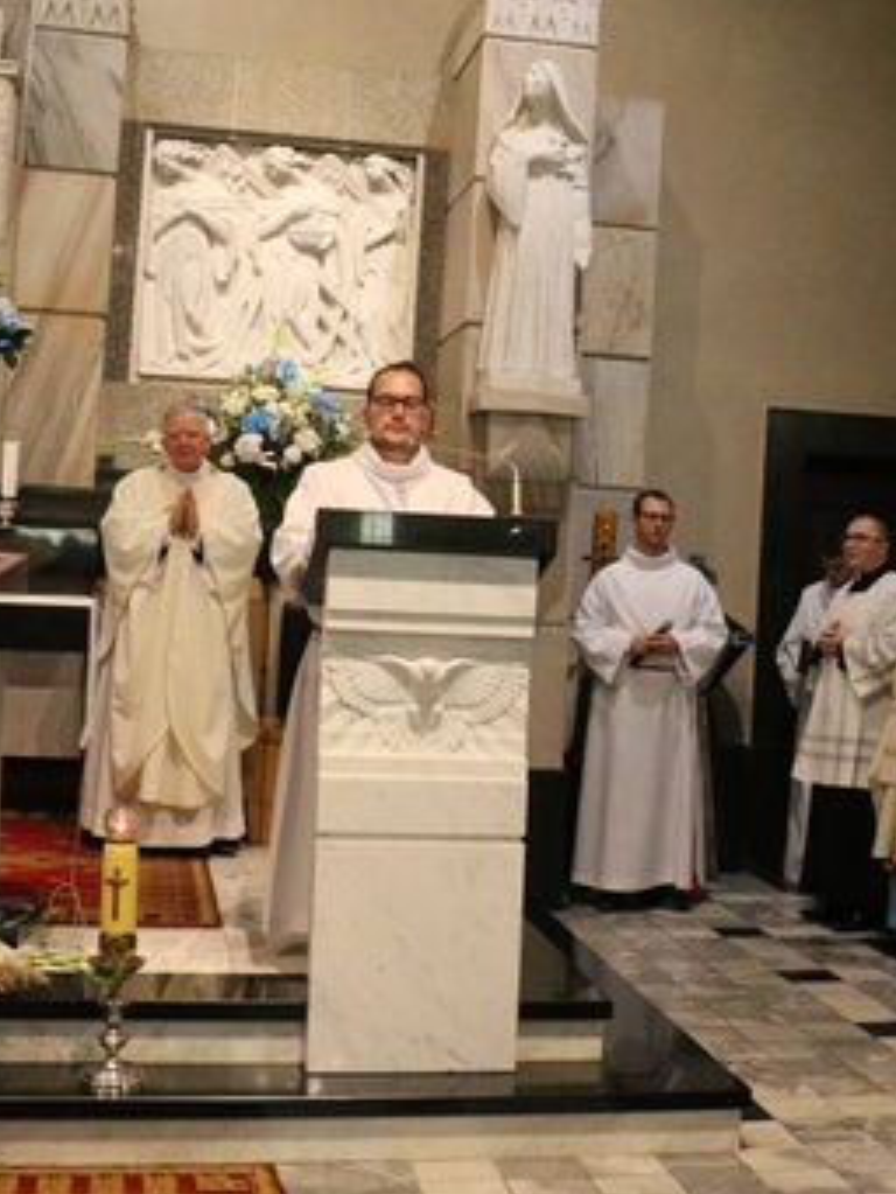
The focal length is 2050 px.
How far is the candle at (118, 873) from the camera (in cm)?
466.4
